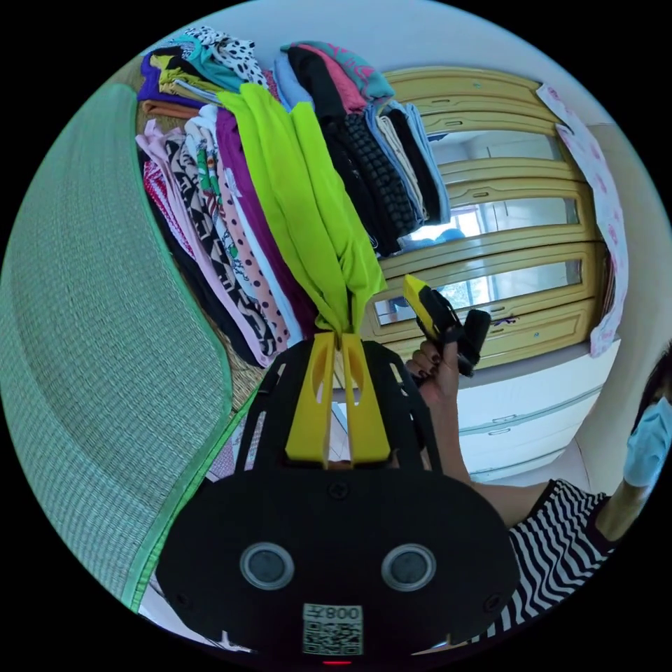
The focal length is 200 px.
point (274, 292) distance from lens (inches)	9.5
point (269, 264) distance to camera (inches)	8.9
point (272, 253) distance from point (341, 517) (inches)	10.1
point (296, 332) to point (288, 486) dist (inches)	8.8
